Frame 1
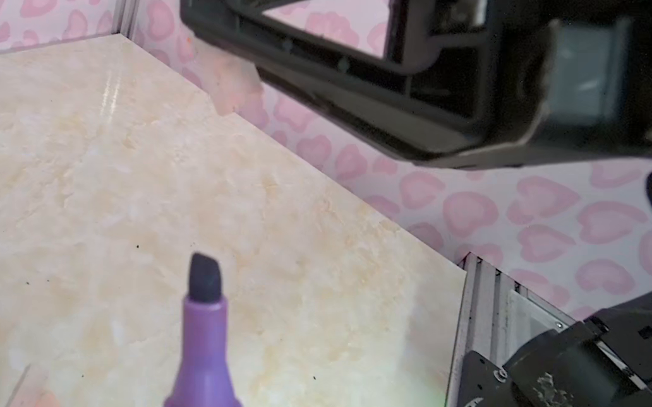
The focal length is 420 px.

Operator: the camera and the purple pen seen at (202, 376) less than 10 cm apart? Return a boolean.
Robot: True
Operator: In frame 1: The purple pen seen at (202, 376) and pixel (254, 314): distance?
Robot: 38.0 cm
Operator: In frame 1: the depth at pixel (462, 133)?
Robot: 10.4 cm
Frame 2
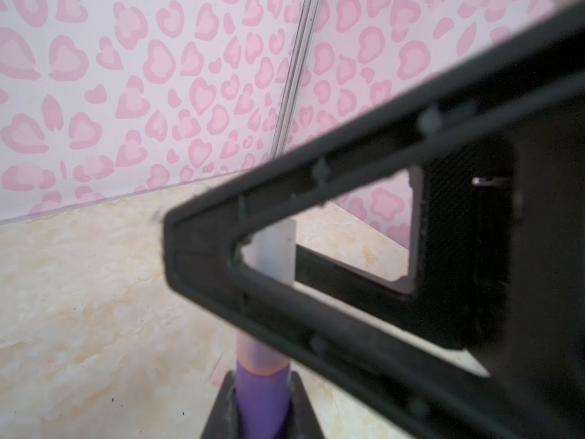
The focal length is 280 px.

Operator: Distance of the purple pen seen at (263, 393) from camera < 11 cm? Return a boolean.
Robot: True
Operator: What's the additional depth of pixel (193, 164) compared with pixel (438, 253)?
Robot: 62.4 cm
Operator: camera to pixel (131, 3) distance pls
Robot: 46.1 cm
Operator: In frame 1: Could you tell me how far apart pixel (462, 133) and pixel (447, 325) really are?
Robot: 51.9 cm
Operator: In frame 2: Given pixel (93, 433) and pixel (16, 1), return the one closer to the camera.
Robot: Pixel (93, 433)
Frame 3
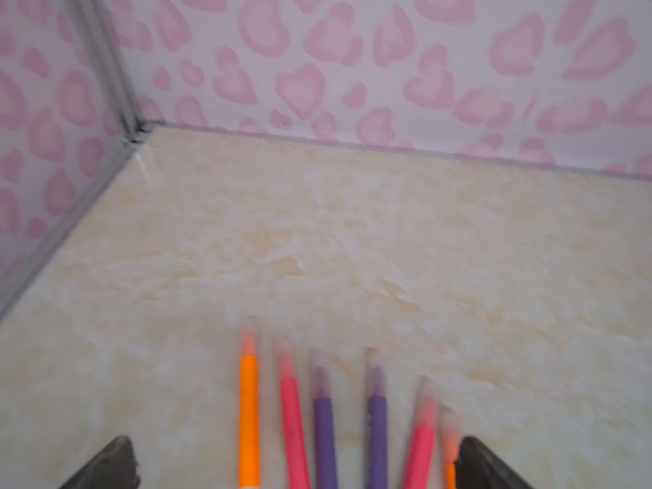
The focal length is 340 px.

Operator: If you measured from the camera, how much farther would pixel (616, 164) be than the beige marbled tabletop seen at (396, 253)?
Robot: 13.3 cm
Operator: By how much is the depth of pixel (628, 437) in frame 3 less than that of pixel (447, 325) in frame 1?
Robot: 30.2 cm
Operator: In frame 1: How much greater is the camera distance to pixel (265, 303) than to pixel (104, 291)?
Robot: 9.9 cm
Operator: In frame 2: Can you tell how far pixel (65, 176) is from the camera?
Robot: 49.1 cm
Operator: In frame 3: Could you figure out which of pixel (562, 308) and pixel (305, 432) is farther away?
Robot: Pixel (562, 308)
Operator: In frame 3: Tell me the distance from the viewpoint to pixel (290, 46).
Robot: 46.8 cm
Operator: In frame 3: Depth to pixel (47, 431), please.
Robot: 24.8 cm
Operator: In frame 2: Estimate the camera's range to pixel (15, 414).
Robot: 24.1 cm
